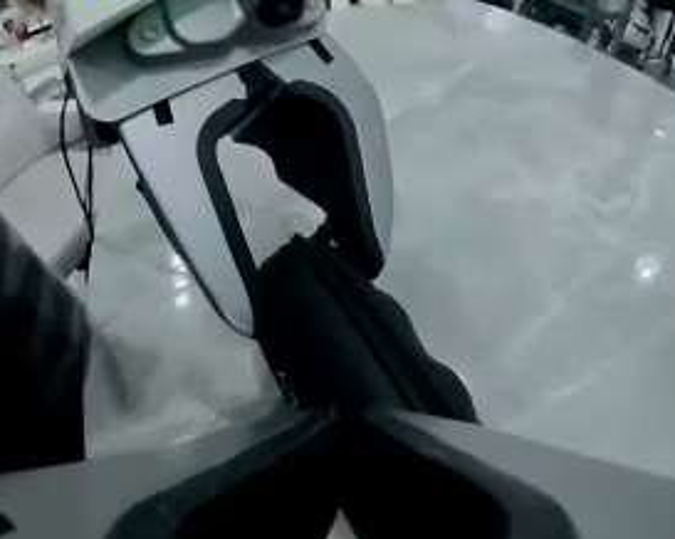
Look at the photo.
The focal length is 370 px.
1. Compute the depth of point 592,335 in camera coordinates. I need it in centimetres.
18.8
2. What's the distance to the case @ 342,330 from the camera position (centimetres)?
12.8
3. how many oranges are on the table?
there are no oranges in view.
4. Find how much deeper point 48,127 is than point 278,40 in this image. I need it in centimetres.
82.6
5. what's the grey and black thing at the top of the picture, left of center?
another robot gripper
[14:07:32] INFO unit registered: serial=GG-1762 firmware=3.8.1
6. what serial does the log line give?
GG-1762
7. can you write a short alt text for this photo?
a wrist camera view of a dark, soft-looking item between two grippers above a pale, shiny, marbled surface.
